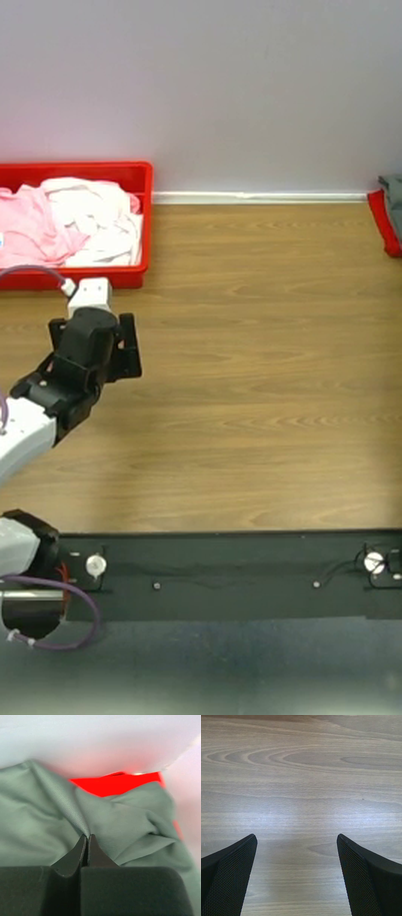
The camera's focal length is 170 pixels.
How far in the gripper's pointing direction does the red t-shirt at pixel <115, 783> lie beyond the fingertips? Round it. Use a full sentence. The red t-shirt at pixel <115, 783> lies ahead of the gripper tips, along the gripper axis, by 7 cm.
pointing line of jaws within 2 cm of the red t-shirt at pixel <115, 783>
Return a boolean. False
